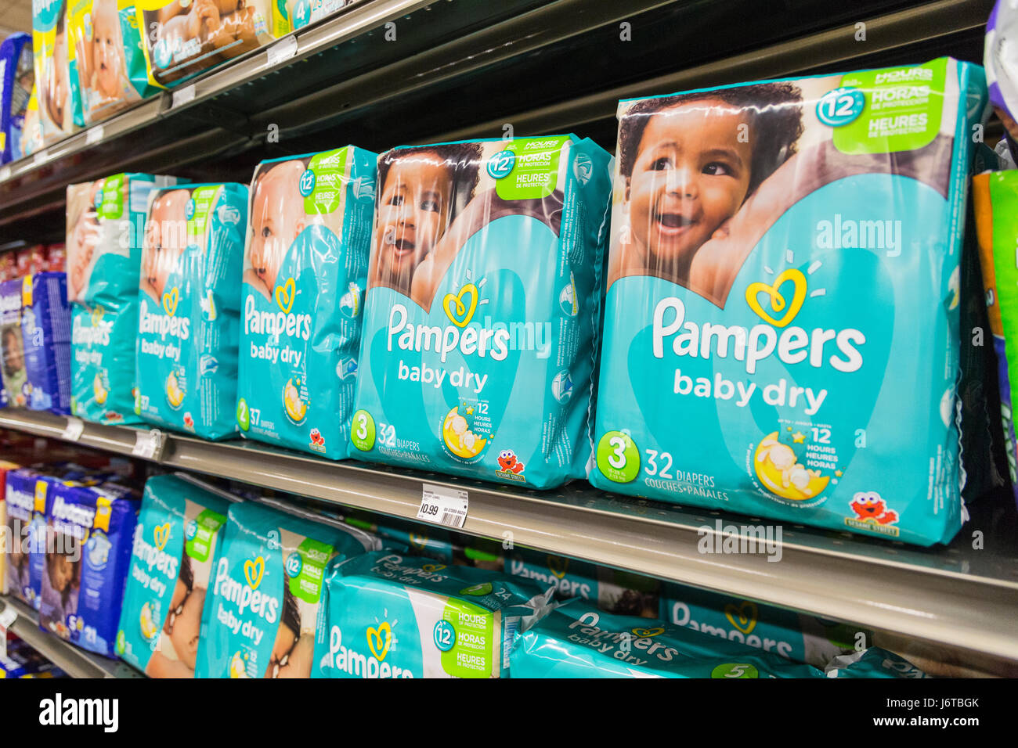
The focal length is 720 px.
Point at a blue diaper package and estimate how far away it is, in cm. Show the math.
Pixel: (793, 298)
Edge pixels: (764, 514), (821, 78)
Apparent span = √((821 - 764)² + (514 - 78)²) = 440 px
True span ≈ 23.0 cm
Depth = focal length · true span / apparent span = 720 · 23.0 / 440 = 37.6 cm
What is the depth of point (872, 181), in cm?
35.9
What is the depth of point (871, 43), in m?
0.500
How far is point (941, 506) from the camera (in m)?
0.346
